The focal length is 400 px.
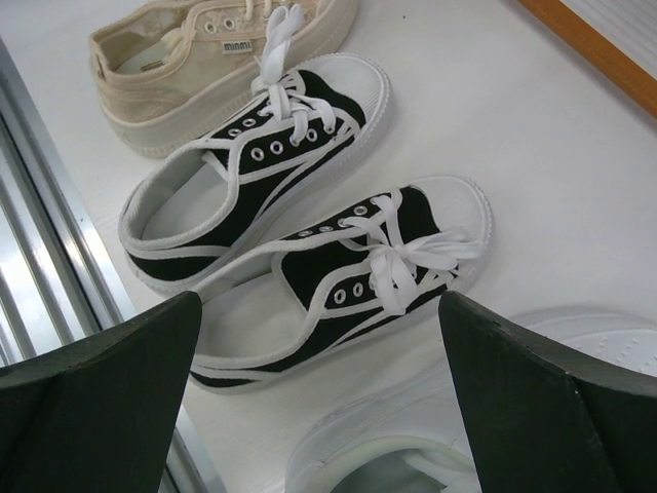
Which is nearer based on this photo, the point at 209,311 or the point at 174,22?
the point at 209,311

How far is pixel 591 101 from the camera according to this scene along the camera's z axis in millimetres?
347

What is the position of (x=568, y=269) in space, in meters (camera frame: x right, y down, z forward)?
(0.188, 0.015, 0.313)

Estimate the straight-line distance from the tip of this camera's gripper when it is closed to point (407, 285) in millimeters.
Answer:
90

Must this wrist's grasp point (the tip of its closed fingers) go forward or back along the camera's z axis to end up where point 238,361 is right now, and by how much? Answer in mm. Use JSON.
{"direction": "forward", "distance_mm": 80}

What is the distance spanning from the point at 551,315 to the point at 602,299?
4.6 centimetres

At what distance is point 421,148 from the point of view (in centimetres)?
34.0

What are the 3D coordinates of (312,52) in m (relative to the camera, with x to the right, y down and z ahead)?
(-0.013, -0.166, 0.338)

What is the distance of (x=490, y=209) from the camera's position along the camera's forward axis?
287mm

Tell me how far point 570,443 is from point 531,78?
1.198 ft

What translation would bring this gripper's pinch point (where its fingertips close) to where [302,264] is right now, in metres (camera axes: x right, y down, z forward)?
(-0.013, -0.011, 0.110)

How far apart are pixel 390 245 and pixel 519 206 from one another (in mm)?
136

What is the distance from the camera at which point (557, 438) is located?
76mm

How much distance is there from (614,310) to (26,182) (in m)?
0.496

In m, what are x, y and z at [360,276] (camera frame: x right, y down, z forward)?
(0.020, 0.016, 0.245)

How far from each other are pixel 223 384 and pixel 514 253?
23.8 centimetres

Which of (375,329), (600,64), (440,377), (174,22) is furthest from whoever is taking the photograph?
(600,64)

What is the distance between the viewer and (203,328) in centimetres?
26.5

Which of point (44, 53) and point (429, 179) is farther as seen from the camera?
point (44, 53)

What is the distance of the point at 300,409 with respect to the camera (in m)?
0.293

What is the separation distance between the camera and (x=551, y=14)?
1.134ft

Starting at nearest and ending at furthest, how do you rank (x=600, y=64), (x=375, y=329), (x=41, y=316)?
(x=375, y=329)
(x=41, y=316)
(x=600, y=64)

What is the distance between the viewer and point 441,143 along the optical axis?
341 mm

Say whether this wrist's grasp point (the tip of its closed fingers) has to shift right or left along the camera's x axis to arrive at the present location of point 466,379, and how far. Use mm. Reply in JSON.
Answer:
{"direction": "right", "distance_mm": 46}

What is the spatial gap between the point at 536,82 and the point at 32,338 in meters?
0.470

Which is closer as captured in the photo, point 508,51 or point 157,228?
point 157,228

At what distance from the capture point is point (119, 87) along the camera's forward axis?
278 mm
